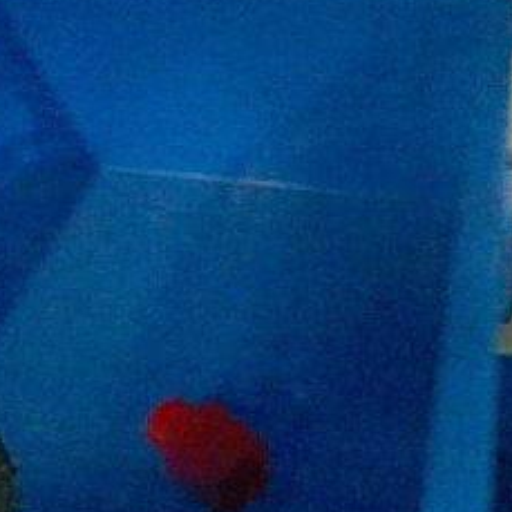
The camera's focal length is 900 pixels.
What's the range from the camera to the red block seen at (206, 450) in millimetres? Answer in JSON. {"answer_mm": 392}
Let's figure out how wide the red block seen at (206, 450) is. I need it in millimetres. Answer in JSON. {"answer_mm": 39}
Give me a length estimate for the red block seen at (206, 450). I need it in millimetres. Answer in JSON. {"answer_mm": 60}
